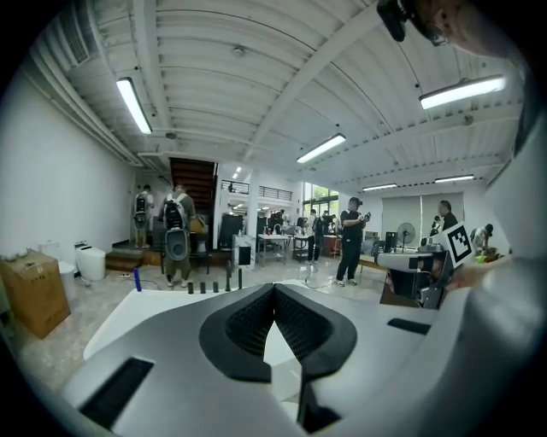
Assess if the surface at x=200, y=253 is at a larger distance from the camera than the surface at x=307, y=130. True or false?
True.
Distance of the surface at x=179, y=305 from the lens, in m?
0.69 m.
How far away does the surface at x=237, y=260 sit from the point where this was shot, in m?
2.82 m.
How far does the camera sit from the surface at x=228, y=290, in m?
0.99 m.
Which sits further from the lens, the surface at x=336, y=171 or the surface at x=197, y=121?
The surface at x=336, y=171.
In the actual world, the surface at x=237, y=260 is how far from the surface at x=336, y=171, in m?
4.16 m.
